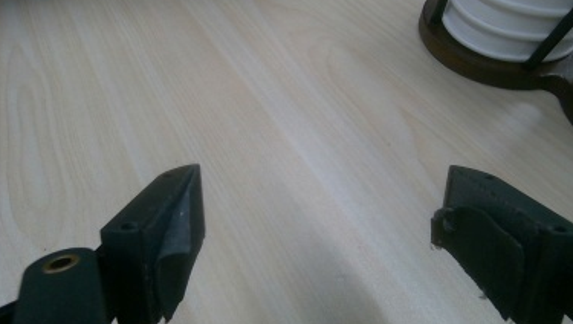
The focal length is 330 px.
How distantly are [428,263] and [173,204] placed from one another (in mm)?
120

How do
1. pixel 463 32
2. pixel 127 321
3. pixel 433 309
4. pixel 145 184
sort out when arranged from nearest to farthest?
1. pixel 127 321
2. pixel 433 309
3. pixel 145 184
4. pixel 463 32

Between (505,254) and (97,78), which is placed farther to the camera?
(97,78)

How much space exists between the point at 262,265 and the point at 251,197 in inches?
1.36

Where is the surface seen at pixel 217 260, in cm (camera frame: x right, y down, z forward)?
(-3.1, 4.5, 15.2)

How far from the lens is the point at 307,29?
0.24 m

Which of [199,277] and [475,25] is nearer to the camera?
[199,277]

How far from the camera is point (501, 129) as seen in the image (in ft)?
0.61

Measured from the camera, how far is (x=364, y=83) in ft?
0.69

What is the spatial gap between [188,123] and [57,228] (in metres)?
0.09

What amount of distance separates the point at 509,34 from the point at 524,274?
16.9 centimetres

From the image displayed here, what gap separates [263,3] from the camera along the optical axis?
0.859 ft

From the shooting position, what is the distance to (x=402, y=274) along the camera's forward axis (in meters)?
0.15

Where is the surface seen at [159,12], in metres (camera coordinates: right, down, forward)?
(-0.099, -0.116, 0.258)

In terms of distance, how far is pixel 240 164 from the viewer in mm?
180

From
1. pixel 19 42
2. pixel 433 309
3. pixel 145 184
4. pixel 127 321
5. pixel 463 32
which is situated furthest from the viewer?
pixel 19 42

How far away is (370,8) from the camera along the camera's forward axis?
0.26m

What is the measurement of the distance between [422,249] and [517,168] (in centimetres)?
7.3

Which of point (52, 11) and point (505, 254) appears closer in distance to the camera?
point (505, 254)

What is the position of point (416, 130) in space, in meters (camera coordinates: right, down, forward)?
(0.074, -0.018, 0.189)

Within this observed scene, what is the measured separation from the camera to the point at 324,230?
15.8 cm

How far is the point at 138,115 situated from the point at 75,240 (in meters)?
0.08

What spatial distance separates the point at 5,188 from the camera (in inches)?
6.92
